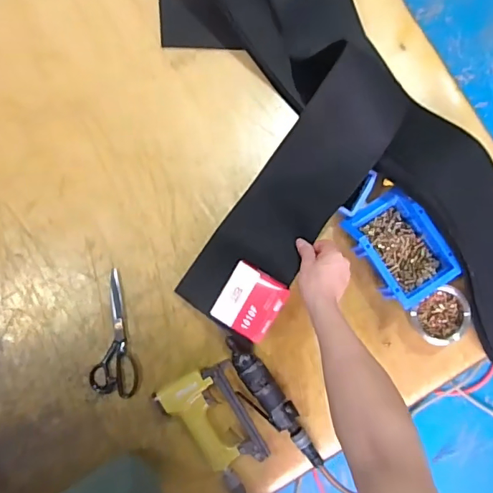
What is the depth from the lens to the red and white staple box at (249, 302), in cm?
77.8
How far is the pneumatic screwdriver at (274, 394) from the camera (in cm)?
82.8
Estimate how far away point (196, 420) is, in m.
0.794
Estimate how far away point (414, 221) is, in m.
0.810
